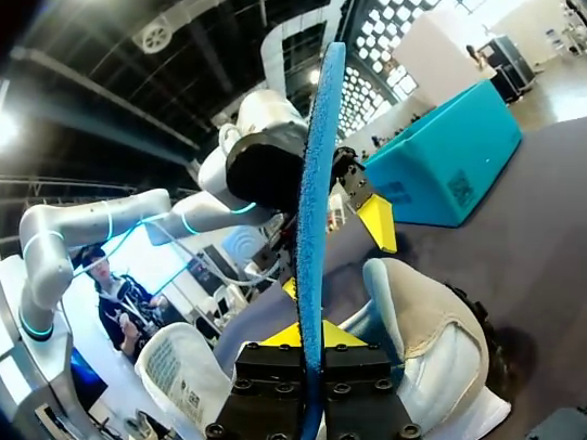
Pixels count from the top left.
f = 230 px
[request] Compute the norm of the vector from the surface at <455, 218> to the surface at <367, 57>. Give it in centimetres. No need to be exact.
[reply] about 709 centimetres
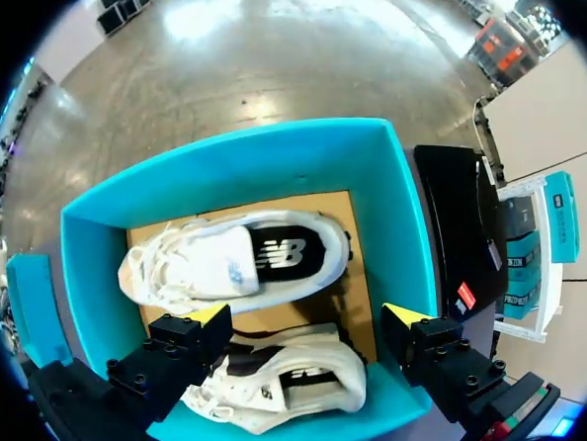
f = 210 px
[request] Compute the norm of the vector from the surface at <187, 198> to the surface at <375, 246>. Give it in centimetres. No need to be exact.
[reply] about 22 centimetres
